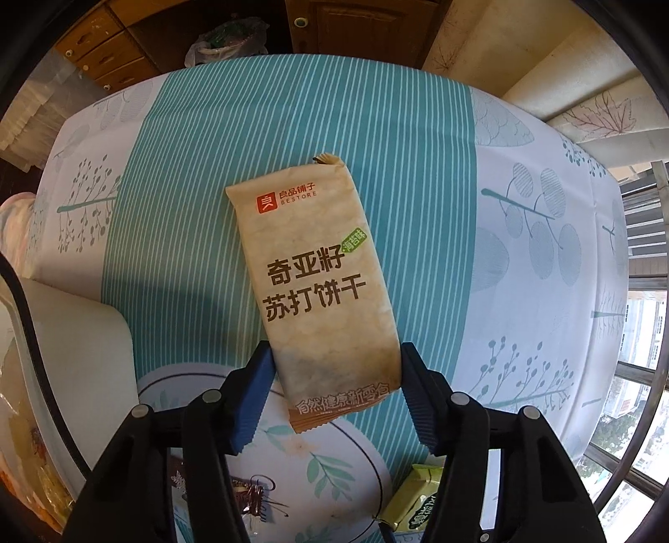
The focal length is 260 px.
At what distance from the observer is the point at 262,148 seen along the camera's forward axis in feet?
0.407

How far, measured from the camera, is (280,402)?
0.125 m

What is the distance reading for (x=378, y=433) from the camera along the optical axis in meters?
0.127

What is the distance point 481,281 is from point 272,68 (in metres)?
0.190

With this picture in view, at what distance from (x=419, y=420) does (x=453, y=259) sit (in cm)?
8.8

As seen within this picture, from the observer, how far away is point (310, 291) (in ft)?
0.343

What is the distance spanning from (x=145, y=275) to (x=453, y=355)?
0.186 meters

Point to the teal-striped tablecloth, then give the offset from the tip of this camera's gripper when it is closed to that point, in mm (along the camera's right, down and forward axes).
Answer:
(292, 125), offset (-23, -124, -6)

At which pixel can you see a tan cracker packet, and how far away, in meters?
(314,272), 0.105 meters

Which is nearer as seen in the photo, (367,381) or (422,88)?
(367,381)

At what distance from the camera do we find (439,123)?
128 mm

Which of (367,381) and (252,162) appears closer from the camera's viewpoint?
(367,381)

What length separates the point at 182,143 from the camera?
0.122m

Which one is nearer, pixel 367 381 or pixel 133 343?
pixel 367 381

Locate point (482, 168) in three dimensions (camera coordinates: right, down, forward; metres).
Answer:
(0.094, -0.073, 0.131)

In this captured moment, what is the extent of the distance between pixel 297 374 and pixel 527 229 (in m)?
0.164

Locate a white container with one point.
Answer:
(84,334)

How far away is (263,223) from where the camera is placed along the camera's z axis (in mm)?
108

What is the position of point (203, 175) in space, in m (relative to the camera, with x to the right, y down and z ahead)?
(-0.073, -0.061, 0.123)

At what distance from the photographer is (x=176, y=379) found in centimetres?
12.6

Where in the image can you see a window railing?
(644, 376)
